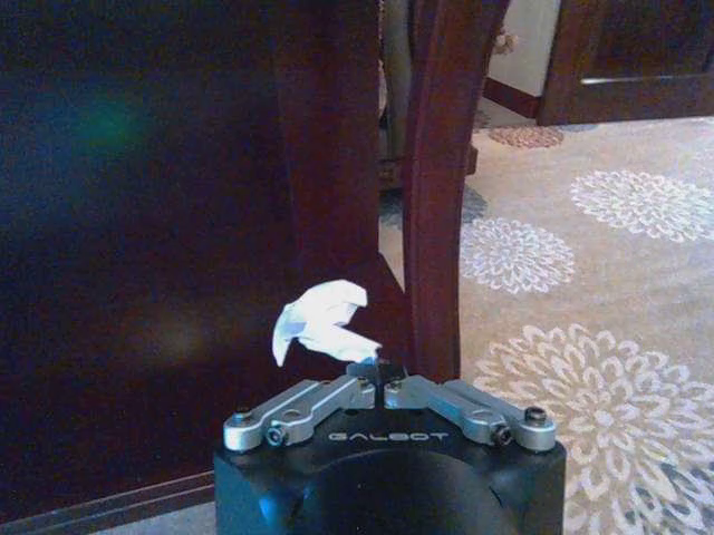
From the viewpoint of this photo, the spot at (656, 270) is 103.1 cm away.
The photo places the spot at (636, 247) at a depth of 110.6 cm.
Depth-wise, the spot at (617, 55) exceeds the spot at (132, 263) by 95.8 cm.
